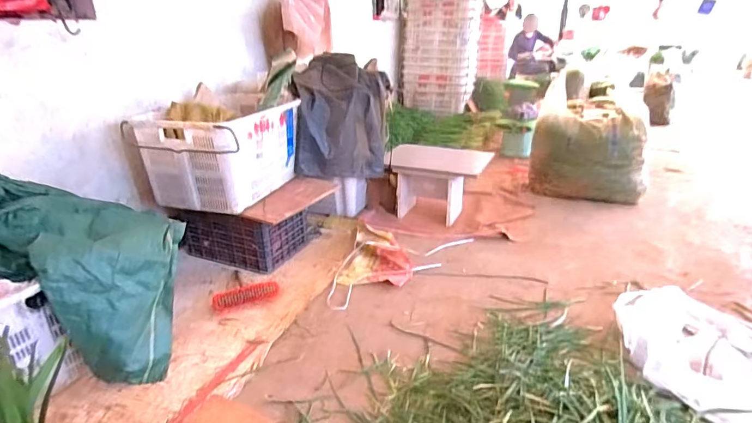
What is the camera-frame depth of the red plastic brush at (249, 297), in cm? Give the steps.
Edges: (211, 304), (280, 287)
Actual size across the view ≈ 25.4 cm
Size in the image = sqrt((280 - 211)^2 + (304 - 287)^2) = 71 px
Focal length ≈ 430 px
Distance from the camera = focal length * actual size / size in the image = 430 * 25.4 / 71 = 153.8 cm
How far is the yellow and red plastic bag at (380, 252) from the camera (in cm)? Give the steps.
Edges: (338, 275), (412, 275)
Actual size across the view ≈ 31.3 cm
Size in the image = 412 - 338 = 74 px
Distance from the camera = focal length * actual size / size in the image = 430 * 31.3 / 74 = 181.9 cm
